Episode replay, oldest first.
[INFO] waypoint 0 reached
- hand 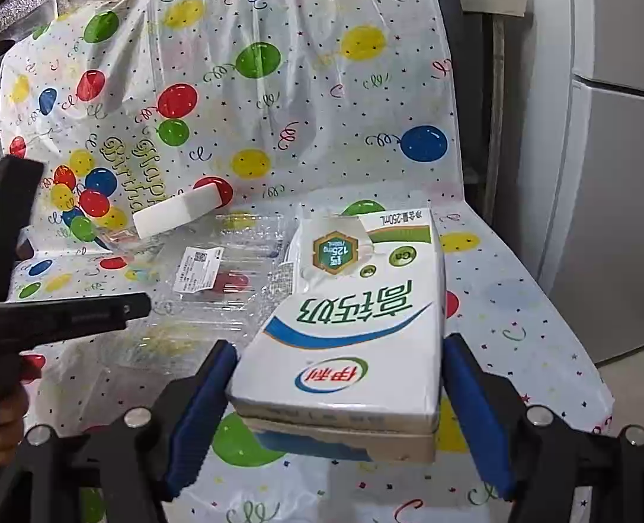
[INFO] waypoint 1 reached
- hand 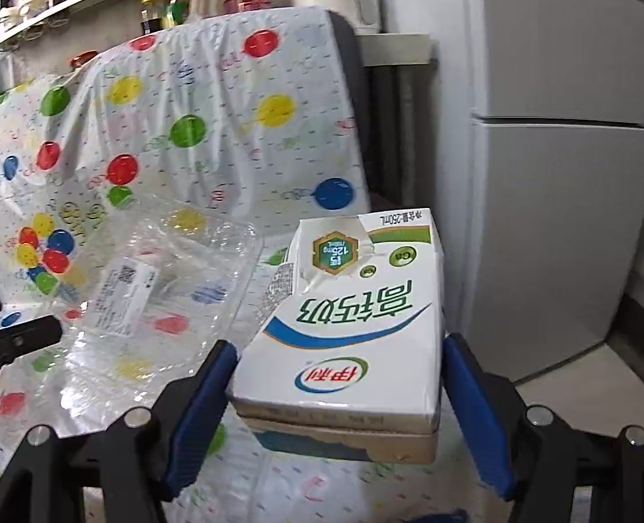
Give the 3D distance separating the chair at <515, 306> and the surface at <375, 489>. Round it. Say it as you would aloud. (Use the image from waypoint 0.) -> Seventeen centimetres
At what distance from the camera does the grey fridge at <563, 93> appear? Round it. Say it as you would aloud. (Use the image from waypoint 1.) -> Forty-three centimetres
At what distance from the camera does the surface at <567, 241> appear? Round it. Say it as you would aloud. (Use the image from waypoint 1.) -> Fifty-six centimetres
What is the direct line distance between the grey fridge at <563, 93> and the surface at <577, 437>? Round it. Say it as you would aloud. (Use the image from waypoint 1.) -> Fifty-six centimetres
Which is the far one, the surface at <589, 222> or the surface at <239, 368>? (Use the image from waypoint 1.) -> The surface at <589, 222>
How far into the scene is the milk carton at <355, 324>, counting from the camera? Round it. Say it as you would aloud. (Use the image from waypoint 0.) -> Twelve centimetres
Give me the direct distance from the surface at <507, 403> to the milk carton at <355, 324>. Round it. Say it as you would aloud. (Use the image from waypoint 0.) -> Six centimetres
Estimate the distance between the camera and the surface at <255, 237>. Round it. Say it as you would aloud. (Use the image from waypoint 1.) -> Fifty-one centimetres
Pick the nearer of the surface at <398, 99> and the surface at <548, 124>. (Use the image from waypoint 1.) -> The surface at <548, 124>
